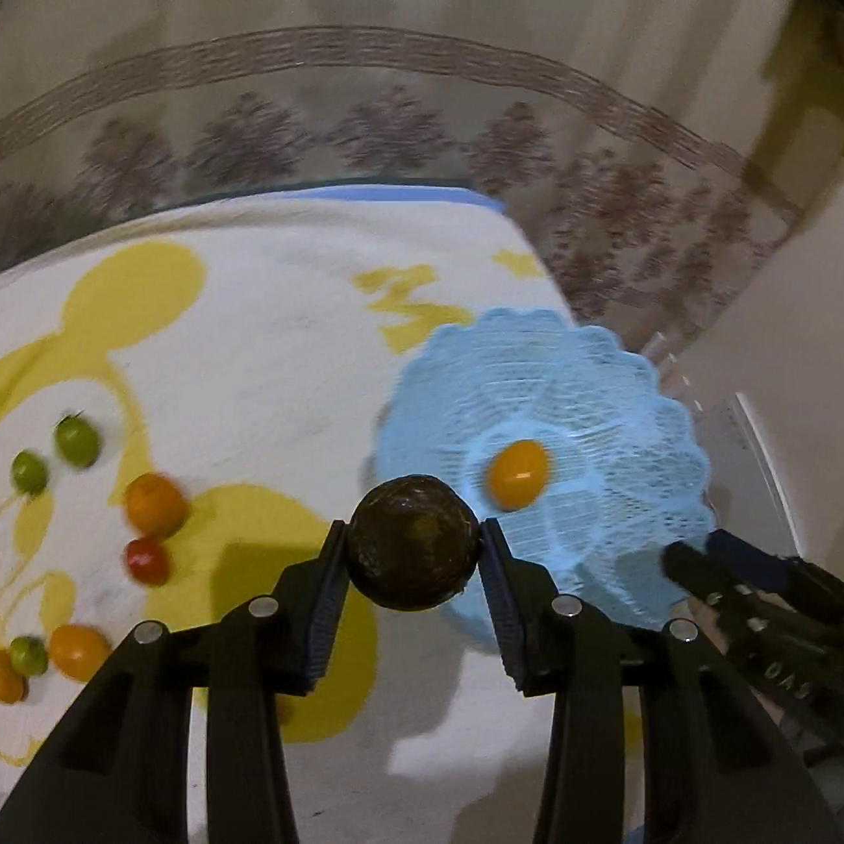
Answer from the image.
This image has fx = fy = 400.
The vertical direction in the picture that takes the dark brown round fruit located at (413, 543) to the blue lattice basket located at (614, 403) is up.
The side of the image the blue lattice basket located at (614, 403) must move toward to reach the dark brown round fruit located at (413, 543) is the left.
the depth move for the blue lattice basket located at (614, 403) to reach the dark brown round fruit located at (413, 543), relative to the camera, is closer
